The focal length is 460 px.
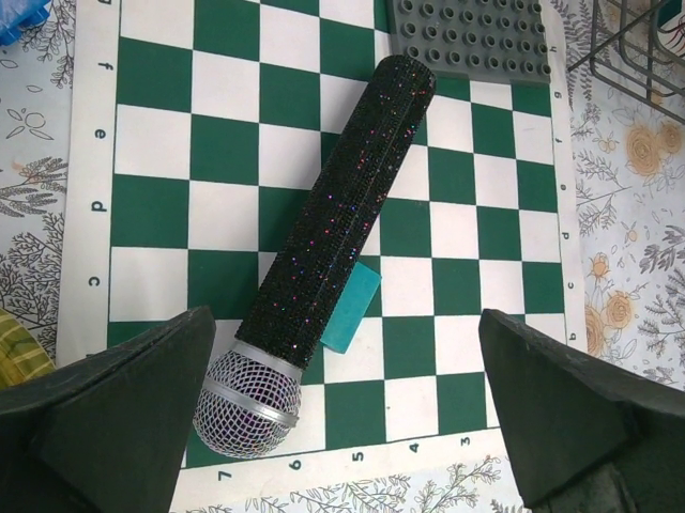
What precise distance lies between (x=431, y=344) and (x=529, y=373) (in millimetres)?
183

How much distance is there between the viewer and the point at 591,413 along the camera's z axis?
80 millimetres

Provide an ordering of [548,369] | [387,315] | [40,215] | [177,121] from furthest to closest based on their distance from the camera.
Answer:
[387,315] > [177,121] > [40,215] > [548,369]

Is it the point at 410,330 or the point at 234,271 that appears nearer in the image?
the point at 234,271

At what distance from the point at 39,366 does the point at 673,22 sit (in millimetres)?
504

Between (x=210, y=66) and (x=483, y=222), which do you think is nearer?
(x=210, y=66)

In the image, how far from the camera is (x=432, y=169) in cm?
30.2

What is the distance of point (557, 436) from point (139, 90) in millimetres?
245

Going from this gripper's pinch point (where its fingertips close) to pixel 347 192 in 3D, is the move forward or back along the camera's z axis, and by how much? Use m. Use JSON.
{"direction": "forward", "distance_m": 0.088}

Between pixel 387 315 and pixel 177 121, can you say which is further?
pixel 387 315

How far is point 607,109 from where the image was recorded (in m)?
0.374

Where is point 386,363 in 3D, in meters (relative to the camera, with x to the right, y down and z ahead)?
(0.027, 0.064, 0.274)

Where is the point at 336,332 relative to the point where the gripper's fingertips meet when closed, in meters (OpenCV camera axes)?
(-0.003, 0.022, 0.103)

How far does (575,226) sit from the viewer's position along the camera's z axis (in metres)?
0.344

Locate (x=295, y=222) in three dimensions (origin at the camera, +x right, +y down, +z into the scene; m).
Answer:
(-0.024, -0.017, 0.240)

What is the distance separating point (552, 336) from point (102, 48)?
0.330 meters

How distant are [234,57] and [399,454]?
0.822ft

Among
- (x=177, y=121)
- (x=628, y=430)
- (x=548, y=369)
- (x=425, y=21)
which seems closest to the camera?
(x=628, y=430)

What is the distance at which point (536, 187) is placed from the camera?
0.334m

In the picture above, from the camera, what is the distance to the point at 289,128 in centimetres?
26.9

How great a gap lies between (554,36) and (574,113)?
62 mm

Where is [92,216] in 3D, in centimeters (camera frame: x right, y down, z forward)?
(-12.3, -2.0, 22.7)

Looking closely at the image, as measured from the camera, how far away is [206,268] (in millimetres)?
243

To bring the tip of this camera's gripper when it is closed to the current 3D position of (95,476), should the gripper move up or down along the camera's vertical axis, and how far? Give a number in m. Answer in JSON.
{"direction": "down", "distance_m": 0.020}

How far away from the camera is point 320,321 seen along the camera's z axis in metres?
0.224

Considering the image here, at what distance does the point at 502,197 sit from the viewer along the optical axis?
1.054ft

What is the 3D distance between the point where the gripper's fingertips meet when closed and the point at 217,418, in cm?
8.6
